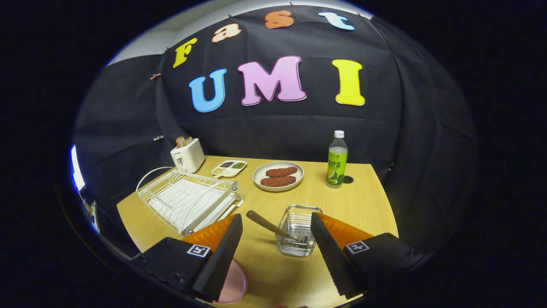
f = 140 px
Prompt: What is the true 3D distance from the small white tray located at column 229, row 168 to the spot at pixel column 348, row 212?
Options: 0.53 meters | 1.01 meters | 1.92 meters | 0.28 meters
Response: 0.53 meters

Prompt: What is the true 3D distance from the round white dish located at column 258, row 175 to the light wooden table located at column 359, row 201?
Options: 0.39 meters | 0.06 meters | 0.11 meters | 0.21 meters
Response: 0.39 meters

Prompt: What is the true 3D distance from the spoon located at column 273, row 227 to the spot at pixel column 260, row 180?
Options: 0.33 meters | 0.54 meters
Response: 0.33 meters

